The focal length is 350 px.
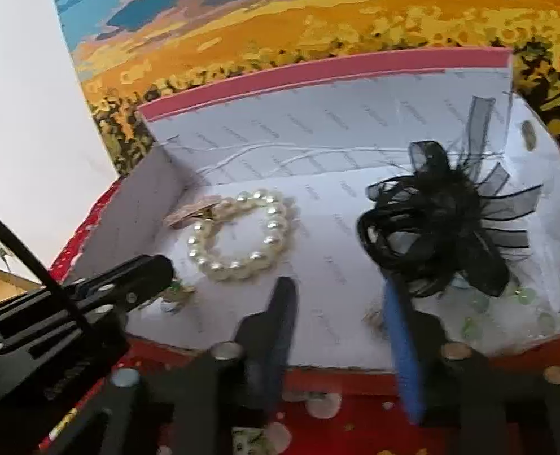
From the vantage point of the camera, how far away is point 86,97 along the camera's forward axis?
310 mm

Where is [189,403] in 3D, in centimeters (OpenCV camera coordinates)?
(-2.0, 3.7, 6.4)

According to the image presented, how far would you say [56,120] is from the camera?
1.408ft

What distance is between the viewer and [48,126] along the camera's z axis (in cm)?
44.6

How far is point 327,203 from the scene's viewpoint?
0.237m

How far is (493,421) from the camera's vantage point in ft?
0.164

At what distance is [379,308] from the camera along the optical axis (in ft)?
0.547

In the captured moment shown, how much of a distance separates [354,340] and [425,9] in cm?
20.1

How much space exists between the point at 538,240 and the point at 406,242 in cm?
8.2

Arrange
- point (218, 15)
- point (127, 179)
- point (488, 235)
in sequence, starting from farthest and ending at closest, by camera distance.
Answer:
point (127, 179) > point (218, 15) > point (488, 235)

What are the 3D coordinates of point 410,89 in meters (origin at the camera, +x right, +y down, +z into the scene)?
(0.079, -0.086, 0.191)

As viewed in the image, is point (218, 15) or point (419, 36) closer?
point (419, 36)

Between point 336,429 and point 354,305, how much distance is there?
0.066 meters

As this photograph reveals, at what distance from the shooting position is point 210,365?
0.077 meters

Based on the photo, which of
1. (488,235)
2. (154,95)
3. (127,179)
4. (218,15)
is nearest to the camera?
(488,235)

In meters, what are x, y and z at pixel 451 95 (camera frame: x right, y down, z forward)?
(0.105, -0.082, 0.184)

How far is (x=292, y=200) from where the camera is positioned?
0.252m

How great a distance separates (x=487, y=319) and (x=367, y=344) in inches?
2.33

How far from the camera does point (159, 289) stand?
18.0cm

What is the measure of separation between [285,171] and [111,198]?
0.460 ft

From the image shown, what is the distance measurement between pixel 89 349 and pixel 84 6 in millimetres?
310

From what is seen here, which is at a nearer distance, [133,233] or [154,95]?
[133,233]

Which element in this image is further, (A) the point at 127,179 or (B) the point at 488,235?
(A) the point at 127,179
